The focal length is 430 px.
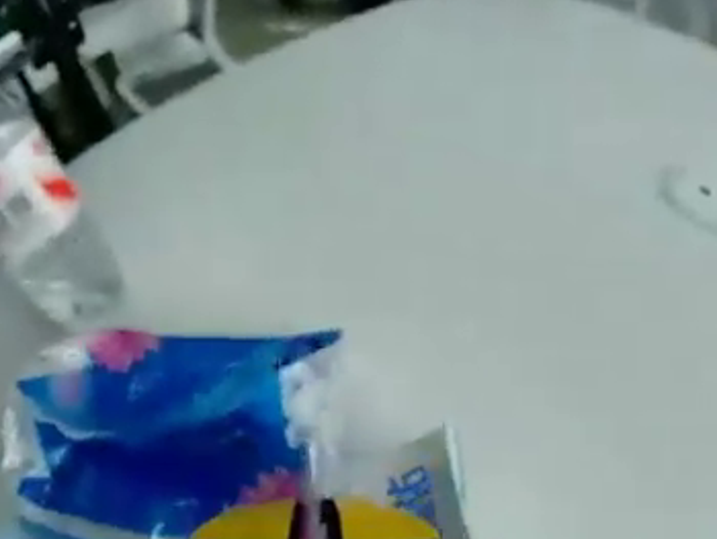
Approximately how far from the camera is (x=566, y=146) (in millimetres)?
274

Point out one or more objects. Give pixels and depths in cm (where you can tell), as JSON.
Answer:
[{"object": "table", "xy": [547, 296], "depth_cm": 19.1}, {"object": "blue wipes packet", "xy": [175, 437]}]

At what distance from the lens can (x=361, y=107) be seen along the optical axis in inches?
13.15

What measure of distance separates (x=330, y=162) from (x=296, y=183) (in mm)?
29

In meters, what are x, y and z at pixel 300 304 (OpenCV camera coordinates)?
(-0.027, 0.016, 0.203)

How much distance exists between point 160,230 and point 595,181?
27.9cm

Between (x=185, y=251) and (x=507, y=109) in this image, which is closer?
(x=185, y=251)

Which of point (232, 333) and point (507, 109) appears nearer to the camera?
point (232, 333)

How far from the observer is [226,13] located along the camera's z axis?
3.444 m

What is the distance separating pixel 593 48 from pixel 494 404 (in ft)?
1.565

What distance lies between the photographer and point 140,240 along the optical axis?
252 mm

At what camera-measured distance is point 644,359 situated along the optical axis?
0.532 feet

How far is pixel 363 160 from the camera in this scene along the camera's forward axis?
11.00 inches

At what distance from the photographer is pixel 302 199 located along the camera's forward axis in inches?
10.18

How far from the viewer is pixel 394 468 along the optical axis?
0.137 metres

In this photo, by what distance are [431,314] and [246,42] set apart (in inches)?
132.11

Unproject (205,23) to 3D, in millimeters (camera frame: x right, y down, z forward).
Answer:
(-426, -751, 1102)

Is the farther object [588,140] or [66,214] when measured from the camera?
[588,140]
